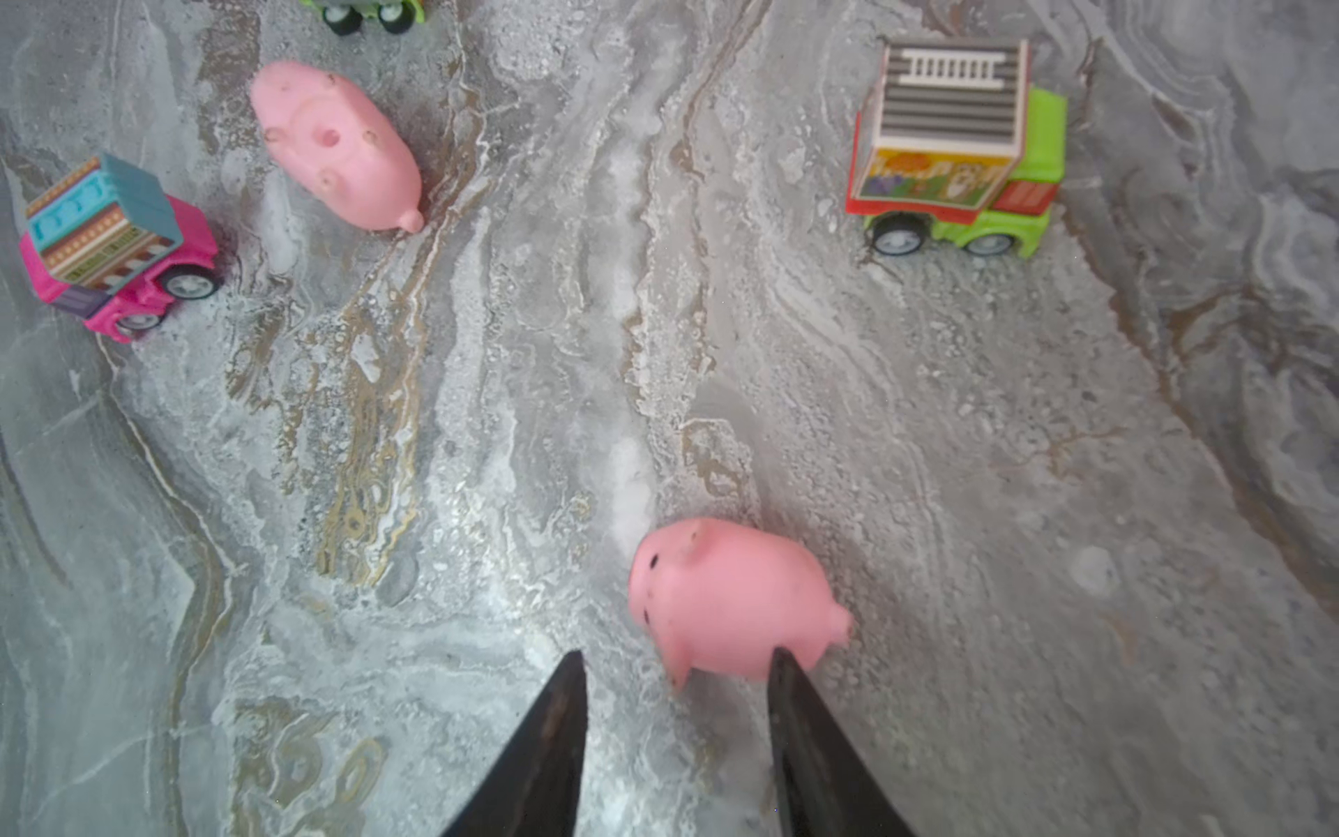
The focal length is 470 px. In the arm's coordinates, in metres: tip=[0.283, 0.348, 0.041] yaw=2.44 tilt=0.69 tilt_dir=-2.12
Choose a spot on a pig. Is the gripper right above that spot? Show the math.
Pig: pixel (724, 593)
Where the gripper would land: (674, 675)
Error right in the picture ≈ 0.011 m
Error up in the picture ≈ 0.016 m
Picture right, in the arm's axes = (cos(yaw), sin(yaw)) = (cos(2.44), sin(2.44)) = (-0.764, 0.645)
Picture up, in the arm's axes = (-sin(yaw), cos(yaw)) = (-0.645, -0.764)
Move = error right * picture right + error up * picture up = 0.011 * (-0.764, 0.645) + 0.016 * (-0.645, -0.764) = (-0.019, -0.005) m
Target = tip + move = (0.283, 0.348) + (-0.019, -0.005) = (0.264, 0.343) m
Distance to move = sqrt((-0.019)^2 + (-0.005)^2) = 0.01965 m
Lined up (within 0.02 m)? 0.01965 < 0.02, so yes
